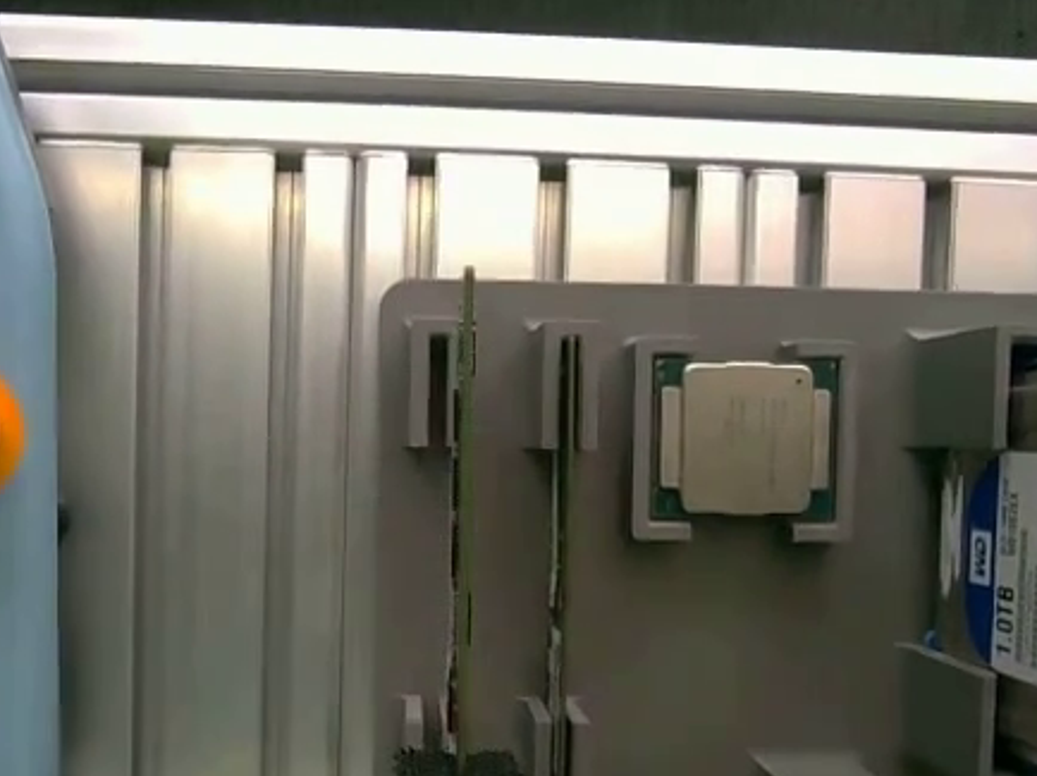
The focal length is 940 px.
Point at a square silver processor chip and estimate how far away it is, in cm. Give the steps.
Position in the image: (746, 414)
Edge pixels: (746, 364), (746, 514)
Size in the image = 514 - 364 = 150 px
True size ≈ 4.3 cm
Depth = focal length × true size / size in the image = 940 × 4.3 / 150 = 26.9 cm
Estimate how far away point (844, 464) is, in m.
0.271
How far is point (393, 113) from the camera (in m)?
0.283
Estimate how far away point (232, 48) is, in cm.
28.0
